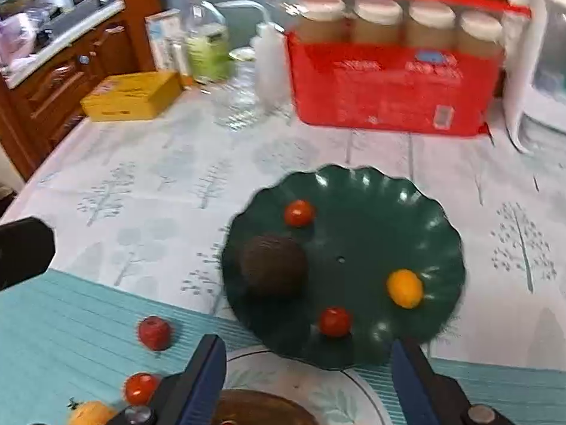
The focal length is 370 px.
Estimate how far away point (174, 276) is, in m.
0.381
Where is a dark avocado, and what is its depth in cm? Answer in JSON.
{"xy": [273, 266], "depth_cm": 31.3}
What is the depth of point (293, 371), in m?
0.313
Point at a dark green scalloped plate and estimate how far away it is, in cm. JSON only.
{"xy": [366, 193], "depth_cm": 41.8}
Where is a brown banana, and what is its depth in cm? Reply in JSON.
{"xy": [271, 418], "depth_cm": 25.9}
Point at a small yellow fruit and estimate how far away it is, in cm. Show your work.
Position in the image: (404, 287)
Edges: (405, 269), (405, 308)
Size in pixels = 308 − 269 = 39 px
Real size ≈ 3.6 cm
Depth = focal length × real size ÷ size in pixels = 370 × 3.6 ÷ 39 = 34.2 cm
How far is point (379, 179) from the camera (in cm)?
41.9
